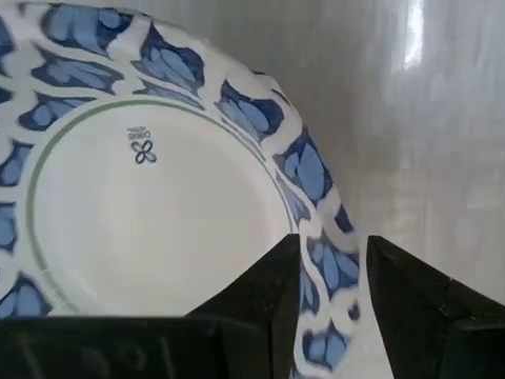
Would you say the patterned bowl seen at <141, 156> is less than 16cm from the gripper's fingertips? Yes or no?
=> Yes
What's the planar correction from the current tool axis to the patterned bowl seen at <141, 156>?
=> 7.0cm to the left, then 2.3cm up
